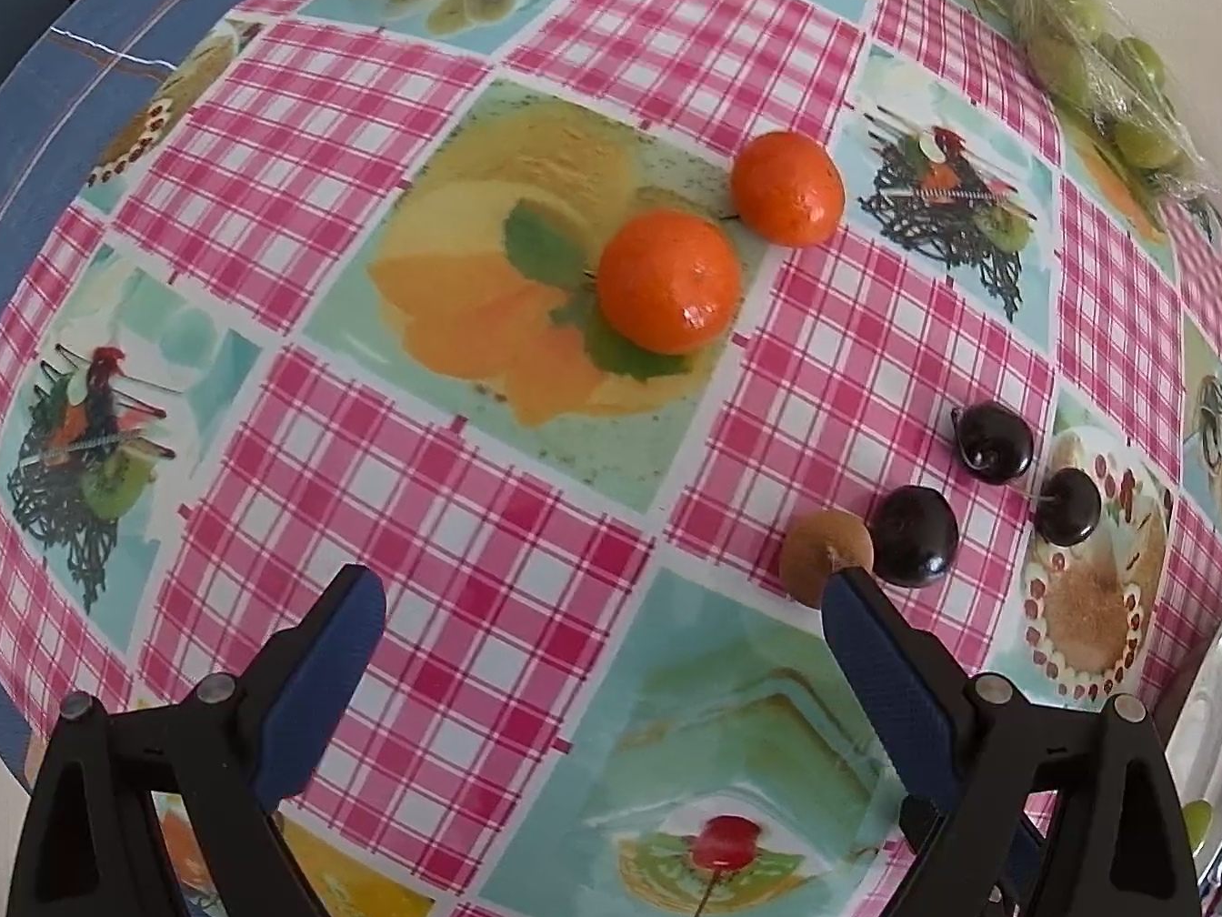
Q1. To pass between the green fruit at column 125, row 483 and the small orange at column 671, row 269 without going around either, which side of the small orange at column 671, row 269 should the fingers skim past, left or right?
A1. Left

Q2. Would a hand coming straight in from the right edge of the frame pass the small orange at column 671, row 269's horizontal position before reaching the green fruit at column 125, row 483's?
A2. Yes

